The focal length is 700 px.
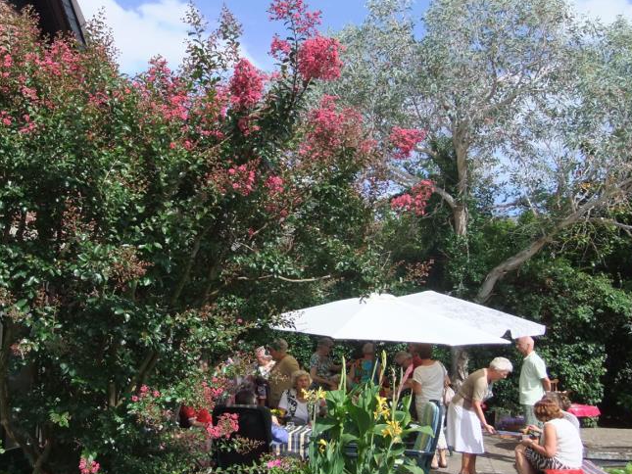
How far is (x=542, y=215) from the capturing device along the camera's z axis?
13.9 metres

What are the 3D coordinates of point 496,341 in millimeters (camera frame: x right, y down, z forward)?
(2297, 1331, 9176)

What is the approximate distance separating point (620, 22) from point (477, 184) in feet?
13.7

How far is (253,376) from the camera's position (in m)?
8.94

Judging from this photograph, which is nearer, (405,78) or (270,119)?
(270,119)

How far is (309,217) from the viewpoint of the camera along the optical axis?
5.32 metres

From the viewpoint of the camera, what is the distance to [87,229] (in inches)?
169

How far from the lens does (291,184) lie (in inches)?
197

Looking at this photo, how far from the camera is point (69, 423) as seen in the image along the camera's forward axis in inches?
180

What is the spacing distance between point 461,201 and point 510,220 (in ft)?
4.70

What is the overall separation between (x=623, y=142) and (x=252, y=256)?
10.1 metres

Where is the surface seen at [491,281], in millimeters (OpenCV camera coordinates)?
(3574, 908, 14646)

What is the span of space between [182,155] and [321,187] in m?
1.10

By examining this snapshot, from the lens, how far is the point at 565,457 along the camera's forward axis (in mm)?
7047

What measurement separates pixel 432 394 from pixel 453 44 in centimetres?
785

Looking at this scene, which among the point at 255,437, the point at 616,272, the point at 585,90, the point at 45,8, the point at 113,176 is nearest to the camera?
the point at 113,176

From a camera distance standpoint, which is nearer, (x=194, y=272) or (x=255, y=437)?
(x=194, y=272)

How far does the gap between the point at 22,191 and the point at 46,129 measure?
415 millimetres

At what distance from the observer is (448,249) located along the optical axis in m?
15.1

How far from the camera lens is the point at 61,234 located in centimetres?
467

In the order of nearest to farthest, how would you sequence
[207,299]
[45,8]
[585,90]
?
[207,299] → [45,8] → [585,90]

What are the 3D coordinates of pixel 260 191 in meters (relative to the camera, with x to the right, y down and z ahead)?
(-0.38, -0.31, 4.76)

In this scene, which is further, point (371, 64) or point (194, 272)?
point (371, 64)
